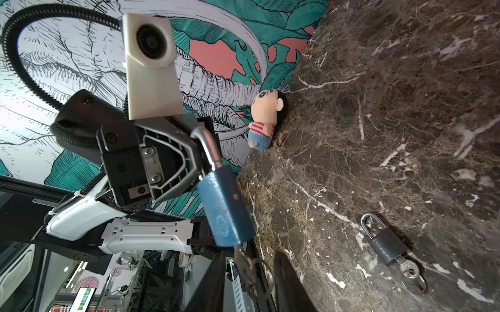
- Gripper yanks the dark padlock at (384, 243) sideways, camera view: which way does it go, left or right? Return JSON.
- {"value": "left"}
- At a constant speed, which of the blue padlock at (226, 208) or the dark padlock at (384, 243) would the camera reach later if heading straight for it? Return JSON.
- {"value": "the dark padlock"}
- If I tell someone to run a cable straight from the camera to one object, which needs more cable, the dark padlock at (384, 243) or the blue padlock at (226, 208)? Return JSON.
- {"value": "the dark padlock"}
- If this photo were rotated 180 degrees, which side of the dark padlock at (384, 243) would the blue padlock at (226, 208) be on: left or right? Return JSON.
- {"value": "right"}
